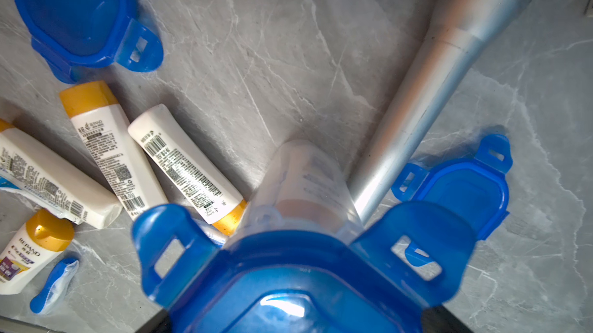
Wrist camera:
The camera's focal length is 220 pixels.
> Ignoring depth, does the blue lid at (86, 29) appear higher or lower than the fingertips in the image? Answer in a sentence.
The blue lid at (86, 29) is higher in the image.
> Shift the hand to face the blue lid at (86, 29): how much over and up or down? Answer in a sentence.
The horizontal and vertical correction to target the blue lid at (86, 29) is 16.3 cm to the left and 10.6 cm up.
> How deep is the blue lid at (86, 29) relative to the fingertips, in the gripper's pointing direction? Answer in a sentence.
To be level with the blue lid at (86, 29), the gripper must still advance 12.9 cm.
